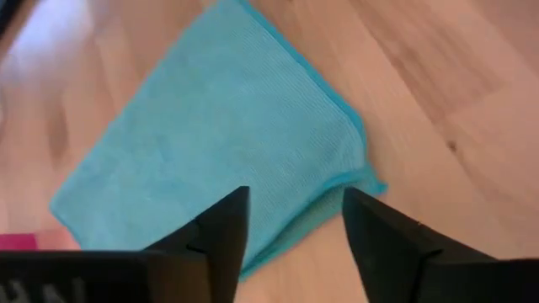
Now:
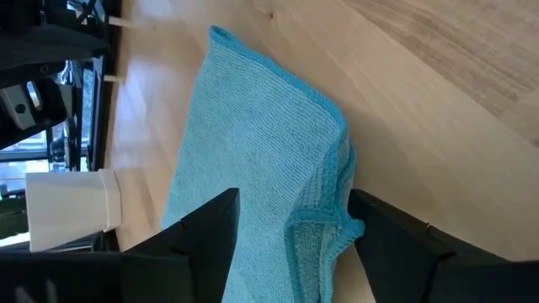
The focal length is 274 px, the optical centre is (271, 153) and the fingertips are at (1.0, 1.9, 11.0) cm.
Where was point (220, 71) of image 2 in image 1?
[224, 26]
